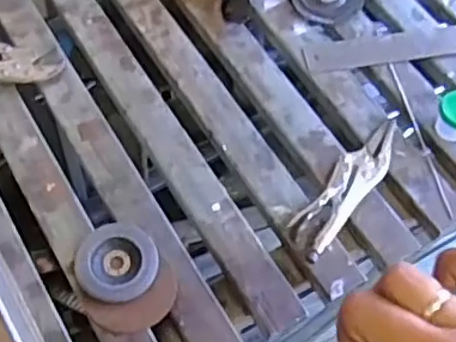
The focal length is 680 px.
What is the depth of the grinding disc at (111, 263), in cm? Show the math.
Edges: (73, 263), (160, 263)
Physical size ≈ 9.5 cm
Apparent size = 160 - 73 = 87 px
Distance from the camera = focal length · physical size / apparent size = 680 · 9.5 / 87 = 74.3 cm
